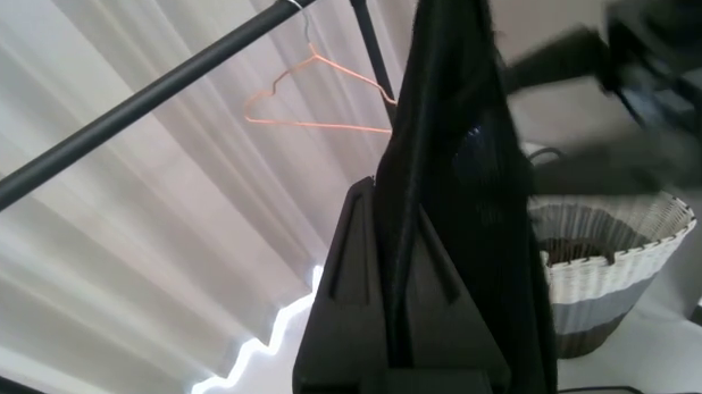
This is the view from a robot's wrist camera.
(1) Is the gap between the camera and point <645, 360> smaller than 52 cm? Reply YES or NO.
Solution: NO
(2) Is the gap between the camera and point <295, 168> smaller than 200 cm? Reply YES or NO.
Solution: YES
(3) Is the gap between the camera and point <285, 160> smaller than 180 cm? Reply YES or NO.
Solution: YES
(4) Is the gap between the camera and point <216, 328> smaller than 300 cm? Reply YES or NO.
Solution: YES
